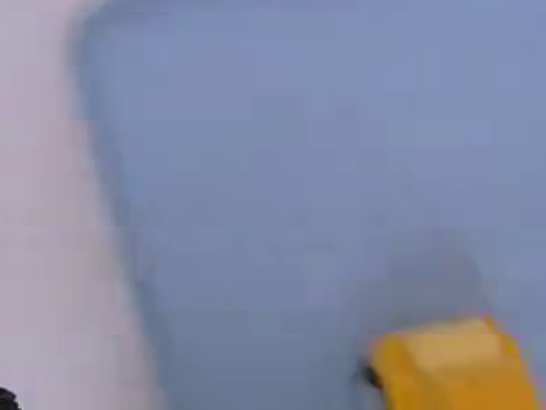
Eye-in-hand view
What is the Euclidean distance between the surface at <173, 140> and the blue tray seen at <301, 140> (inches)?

2.1 inches.

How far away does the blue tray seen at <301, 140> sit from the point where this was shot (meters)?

0.282 meters.

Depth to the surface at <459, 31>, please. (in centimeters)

30.5 centimeters.

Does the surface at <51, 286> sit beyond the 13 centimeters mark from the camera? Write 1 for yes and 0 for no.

1

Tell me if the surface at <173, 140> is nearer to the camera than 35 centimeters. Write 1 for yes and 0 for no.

1

